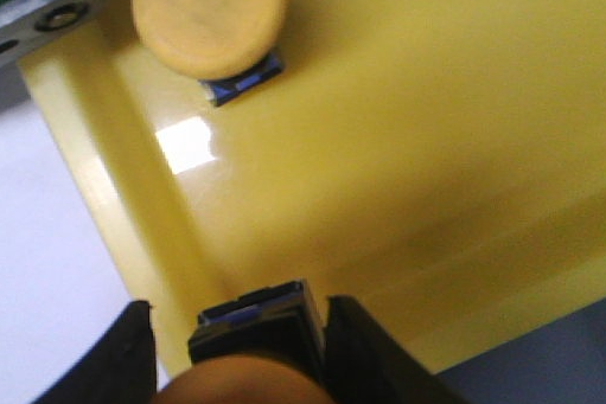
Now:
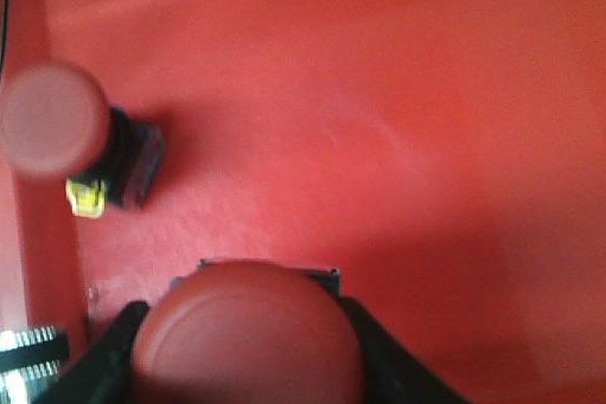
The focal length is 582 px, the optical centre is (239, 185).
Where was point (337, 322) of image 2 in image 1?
on the gripper
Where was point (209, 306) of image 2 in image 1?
moved
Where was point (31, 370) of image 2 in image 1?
out of view
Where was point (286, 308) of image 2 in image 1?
moved
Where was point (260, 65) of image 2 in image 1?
out of view
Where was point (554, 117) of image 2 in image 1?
out of view
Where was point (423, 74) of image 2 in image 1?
out of view
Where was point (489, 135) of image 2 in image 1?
out of view
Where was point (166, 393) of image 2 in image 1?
moved
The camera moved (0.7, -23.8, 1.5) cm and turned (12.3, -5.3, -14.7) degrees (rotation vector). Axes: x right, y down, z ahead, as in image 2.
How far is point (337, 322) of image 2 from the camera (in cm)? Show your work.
In image 1: it moves with the camera, so can't triangulate
Depth by eye ≈ 8.9 cm
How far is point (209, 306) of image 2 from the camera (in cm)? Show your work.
In image 1: it moved, so can't triangulate
Depth by eye ≈ 8.8 cm
